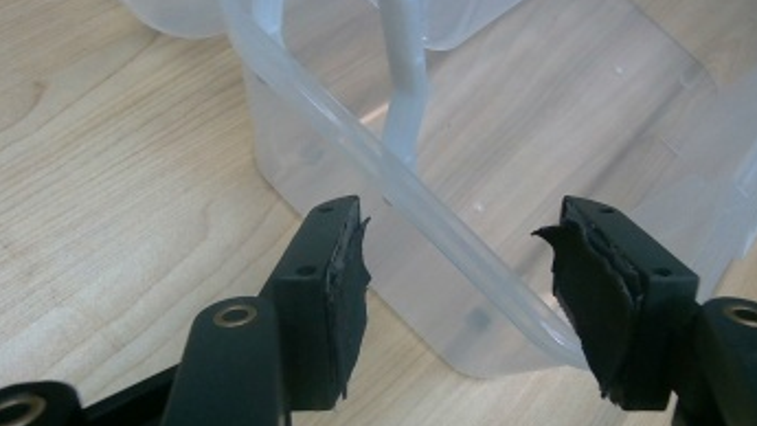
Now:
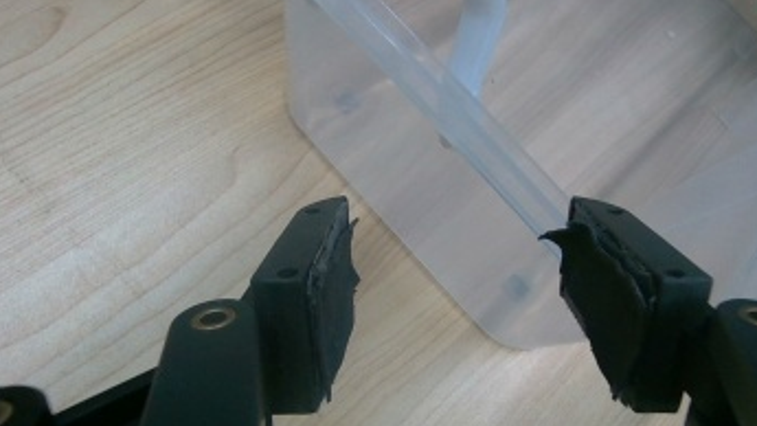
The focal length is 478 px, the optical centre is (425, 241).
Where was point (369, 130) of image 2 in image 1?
[327, 185]
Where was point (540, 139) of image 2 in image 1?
[497, 176]
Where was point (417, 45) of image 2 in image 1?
[354, 120]
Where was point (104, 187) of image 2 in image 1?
[83, 248]
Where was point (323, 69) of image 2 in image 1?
[282, 132]
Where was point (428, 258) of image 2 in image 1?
[392, 297]
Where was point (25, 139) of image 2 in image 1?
[8, 207]
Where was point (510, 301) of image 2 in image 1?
[467, 335]
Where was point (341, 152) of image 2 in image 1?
[305, 203]
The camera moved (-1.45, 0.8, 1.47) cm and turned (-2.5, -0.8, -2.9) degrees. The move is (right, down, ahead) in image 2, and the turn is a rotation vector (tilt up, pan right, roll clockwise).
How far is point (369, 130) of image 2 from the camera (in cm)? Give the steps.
In image 1: (327, 185)
Lens distortion: small
Corrected for the turn = (327, 185) rotated by (2.5, 0.8, 2.9) degrees = (337, 159)
Disparity in x = 337 - 369 = -32 px
Pixels from centre = 337 - 425 = -88 px
Depth = (focal length * move right - pixels from centre * move ahead) / disparity = (478 * (-1.45) - (-88) * 1.47) / (-32) = (-693.1 - (-129.36)) / (-32) = -563.74 / (-32) = 17.6 cm
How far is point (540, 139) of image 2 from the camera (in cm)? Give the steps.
In image 1: (497, 176)
Lens distortion: small
Corrected for the turn = (497, 176) rotated by (2.5, 0.8, 2.9) degrees = (508, 158)
Disparity in x = 508 - 540 = -32 px
Pixels from centre = 508 - 425 = 83 px
Depth = (focal length * move right - pixels from centre * move ahead) / disparity = (478 * (-1.45) - 83 * 1.47) / (-32) = (-693.1 - 122.01) / (-32) = -815.11 / (-32) = 25.5 cm
